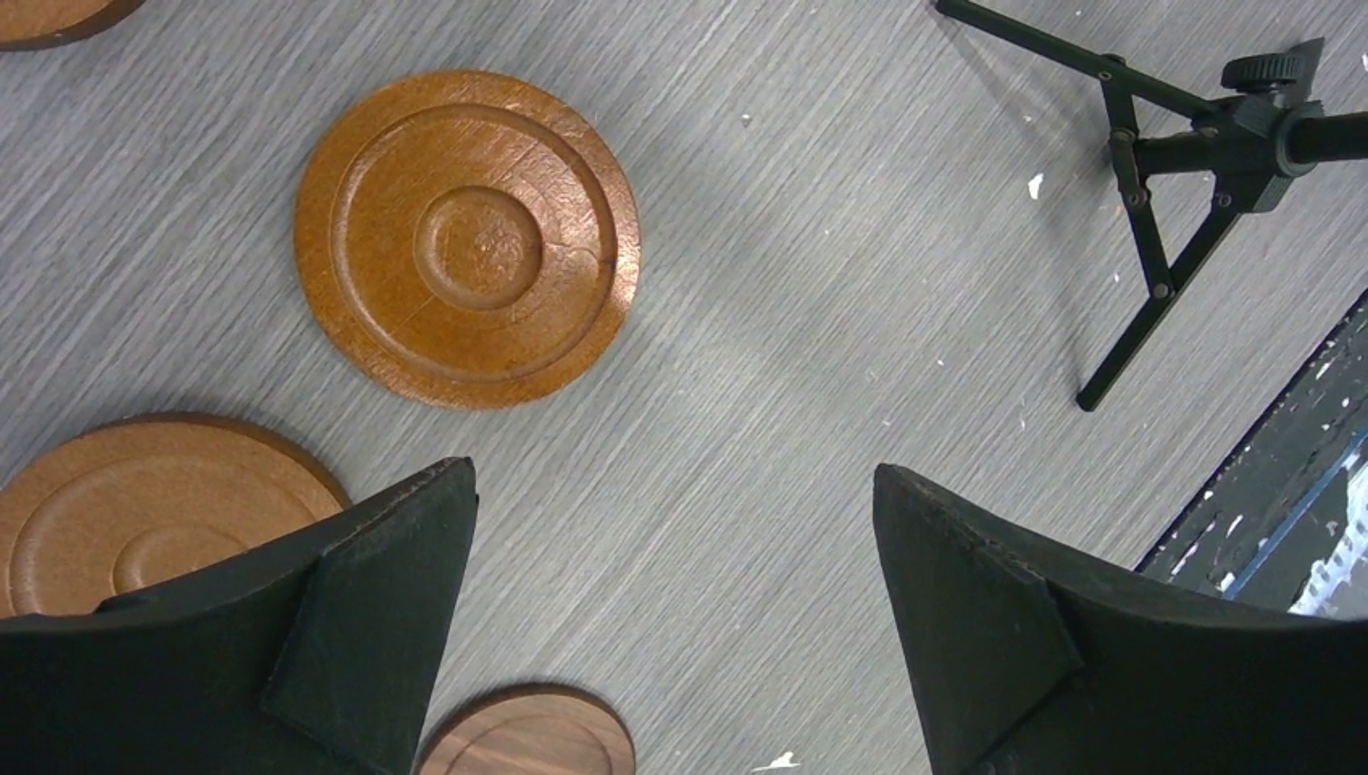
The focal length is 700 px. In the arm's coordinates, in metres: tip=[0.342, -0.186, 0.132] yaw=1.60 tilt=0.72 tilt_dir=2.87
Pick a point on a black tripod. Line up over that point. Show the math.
Black tripod: pixel (1260, 138)
Going straight down, the gripper lands at: (597, 384)
Gap right in the picture ≈ 0.214 m
Gap up in the picture ≈ 0.085 m
Picture right, in the arm's axes = (cos(yaw), sin(yaw)) = (cos(1.60), sin(1.60)) = (-0.029, 1.000)
Picture up, in the arm's axes = (-sin(yaw), cos(yaw)) = (-1.000, -0.029)
Move = gap right × picture right + gap up × picture up = 0.214 × (-0.029, 1.000) + 0.085 × (-1.000, -0.029) = (-0.091, 0.212) m
New position = tip + move = (0.342, -0.186) + (-0.091, 0.212) = (0.251, 0.026) m
Distance to move = √((-0.091)² + 0.212²) = 0.231 m
Lined up before moving (within 0.02 m)? 0.231 ≥ 0.02, so no
